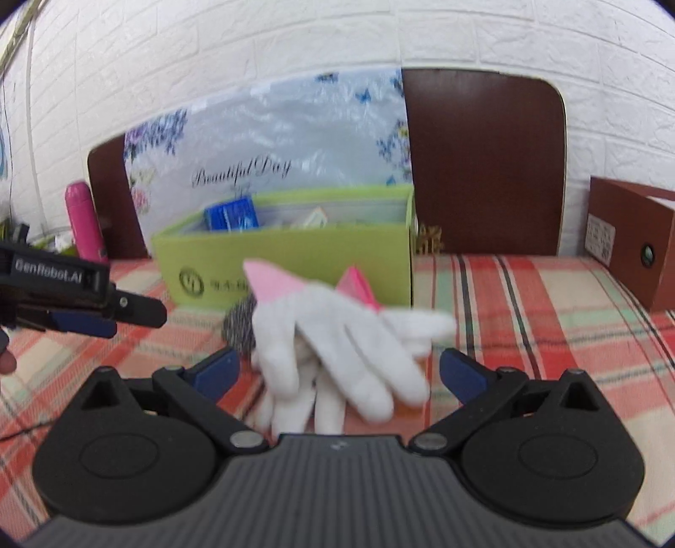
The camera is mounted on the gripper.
The range from the camera to pixel 562,302 is twenty-five centimetres.
Of pixel 175,178 and the gloves at 338,350, the shallower in depth is the gloves at 338,350.
Checking pixel 430,187 against pixel 139,233, the one with less depth is pixel 430,187.
The camera sees pixel 388,156 at a depth of thirty-six centimetres.
